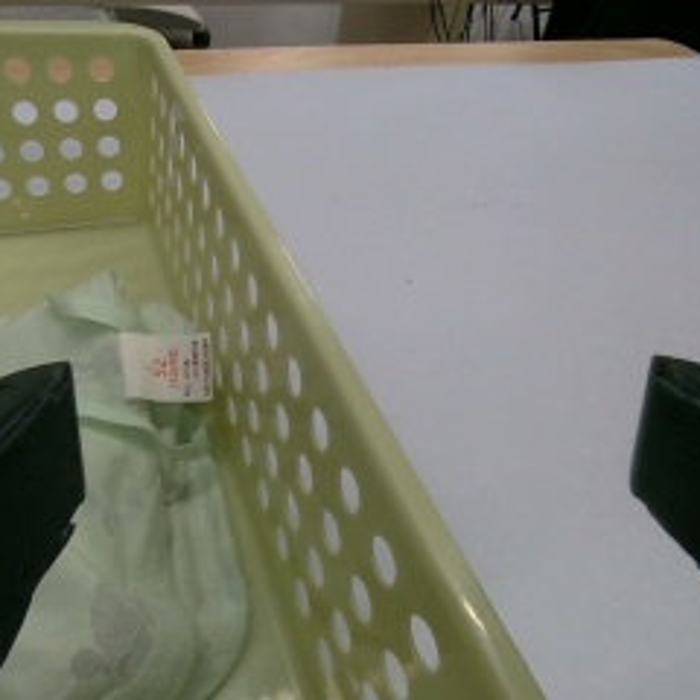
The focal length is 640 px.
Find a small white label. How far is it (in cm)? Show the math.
Location: (164, 363)
Opposite edges: (123, 367), (214, 367)
Apparent size = 214 - 123 = 91 px
Real size ≈ 2.6 cm
Distance = focal length * real size / apparent size = 640 * 2.6 / 91 = 18.3 cm
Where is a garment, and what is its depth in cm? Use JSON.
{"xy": [121, 538], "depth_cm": 16.0}
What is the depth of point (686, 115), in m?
0.46
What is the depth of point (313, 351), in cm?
13.2
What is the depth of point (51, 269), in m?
0.26
